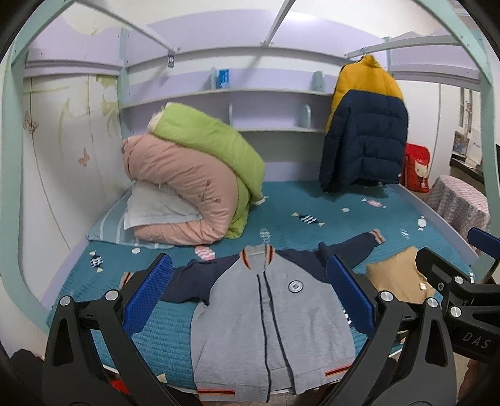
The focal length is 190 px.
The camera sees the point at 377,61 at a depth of 0.650 meters.
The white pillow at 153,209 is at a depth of 0.714 meters.
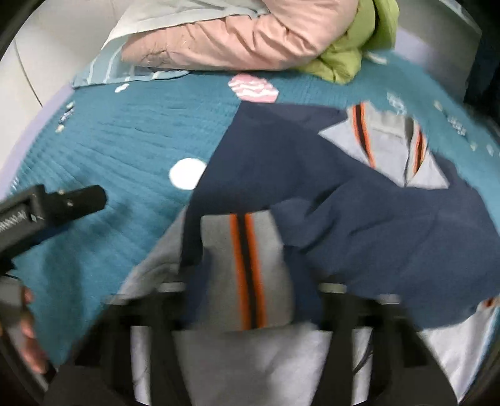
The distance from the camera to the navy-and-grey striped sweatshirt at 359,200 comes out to 0.149 meters.
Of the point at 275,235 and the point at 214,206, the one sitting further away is the point at 214,206.
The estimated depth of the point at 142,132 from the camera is 0.223 meters.
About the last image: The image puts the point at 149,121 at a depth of 0.233 meters.
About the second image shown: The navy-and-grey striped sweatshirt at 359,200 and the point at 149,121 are 0.282 meters apart.
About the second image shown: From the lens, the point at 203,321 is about 0.110 meters away.
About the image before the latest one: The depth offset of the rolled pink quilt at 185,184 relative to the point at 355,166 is -0.237 meters.
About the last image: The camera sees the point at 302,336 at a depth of 0.104 meters.
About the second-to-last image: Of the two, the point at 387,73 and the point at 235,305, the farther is the point at 387,73.
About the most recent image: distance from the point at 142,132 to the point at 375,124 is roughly 0.319 meters
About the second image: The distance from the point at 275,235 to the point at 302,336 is 0.076 meters.
